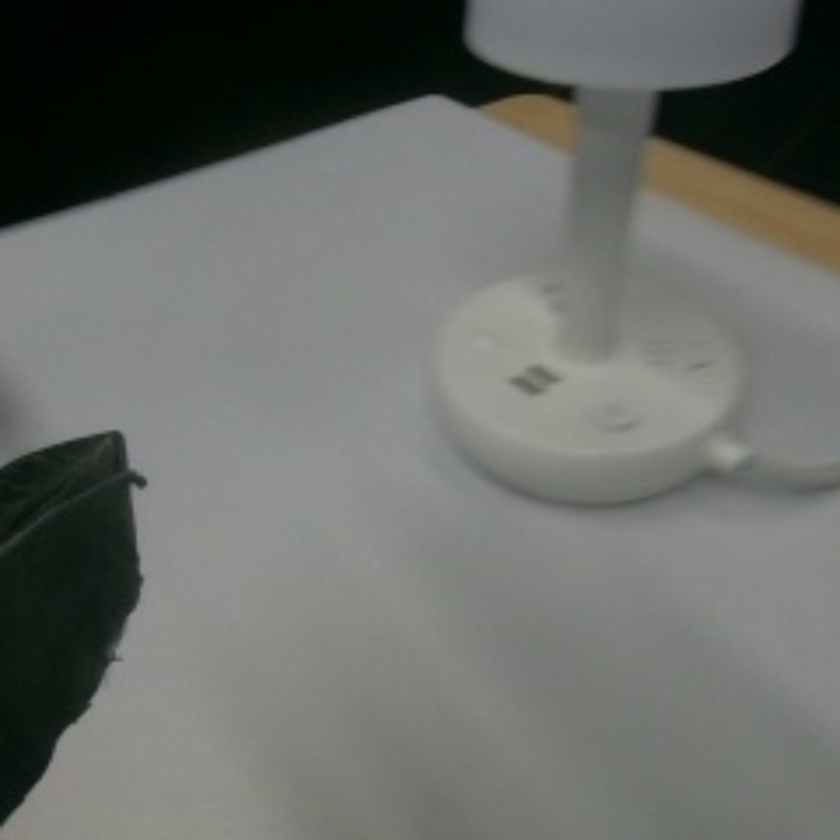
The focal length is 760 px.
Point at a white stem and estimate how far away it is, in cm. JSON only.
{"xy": [614, 113], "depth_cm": 21.9}
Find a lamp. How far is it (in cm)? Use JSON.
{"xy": [589, 376], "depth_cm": 27.7}
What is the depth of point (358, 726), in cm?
21.6
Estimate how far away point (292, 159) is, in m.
0.499
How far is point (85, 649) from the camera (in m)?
0.077
